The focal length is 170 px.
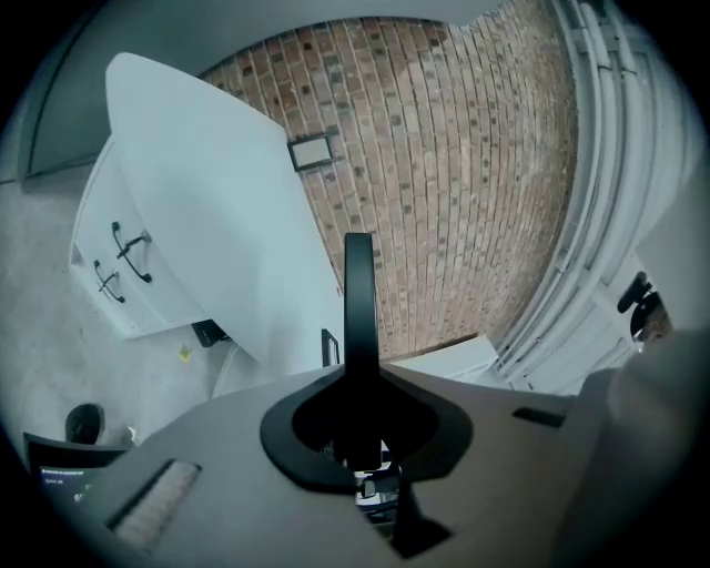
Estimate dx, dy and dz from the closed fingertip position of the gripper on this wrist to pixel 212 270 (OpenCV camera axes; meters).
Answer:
(-0.172, -0.066, 0.045)

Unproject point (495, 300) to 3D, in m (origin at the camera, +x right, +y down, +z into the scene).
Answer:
(1.161, 0.157, 1.185)

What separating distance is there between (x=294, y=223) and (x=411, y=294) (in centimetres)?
80.8

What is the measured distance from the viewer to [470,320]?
1.31m

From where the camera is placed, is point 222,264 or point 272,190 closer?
point 222,264

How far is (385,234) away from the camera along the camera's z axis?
30.01 inches

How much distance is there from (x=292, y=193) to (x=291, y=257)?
242 mm

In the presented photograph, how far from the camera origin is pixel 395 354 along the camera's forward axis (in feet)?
4.88

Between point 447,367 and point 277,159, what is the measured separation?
174.8 cm

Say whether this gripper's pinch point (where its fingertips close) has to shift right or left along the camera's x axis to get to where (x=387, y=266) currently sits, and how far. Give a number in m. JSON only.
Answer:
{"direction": "right", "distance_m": 0.150}

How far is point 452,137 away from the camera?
50.6 centimetres

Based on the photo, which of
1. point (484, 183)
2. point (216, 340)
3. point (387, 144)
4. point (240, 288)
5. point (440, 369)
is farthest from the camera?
point (440, 369)

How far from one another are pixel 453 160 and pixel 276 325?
33.76 inches

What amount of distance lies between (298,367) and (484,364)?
5.584 feet

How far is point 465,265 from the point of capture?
0.92 m

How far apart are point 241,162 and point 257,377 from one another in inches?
32.68

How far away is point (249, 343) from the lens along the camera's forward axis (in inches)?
7.40

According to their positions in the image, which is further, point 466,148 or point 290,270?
point 466,148

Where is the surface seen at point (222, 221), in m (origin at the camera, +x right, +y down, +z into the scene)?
(-0.177, -0.079, 0.178)

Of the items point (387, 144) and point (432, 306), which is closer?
point (387, 144)

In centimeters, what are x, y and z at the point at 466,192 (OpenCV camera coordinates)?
(51.0, -42.0, 65.5)

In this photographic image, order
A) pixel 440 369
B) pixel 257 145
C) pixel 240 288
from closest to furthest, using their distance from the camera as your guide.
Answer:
pixel 240 288 → pixel 257 145 → pixel 440 369

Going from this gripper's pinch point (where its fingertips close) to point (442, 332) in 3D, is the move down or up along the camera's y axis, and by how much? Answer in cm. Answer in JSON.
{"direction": "down", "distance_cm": 39.2}

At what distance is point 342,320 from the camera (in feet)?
2.51

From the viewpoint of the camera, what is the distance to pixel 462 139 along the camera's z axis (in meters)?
0.51

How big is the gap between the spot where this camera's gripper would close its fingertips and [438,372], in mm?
1544

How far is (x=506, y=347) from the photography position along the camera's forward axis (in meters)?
1.82
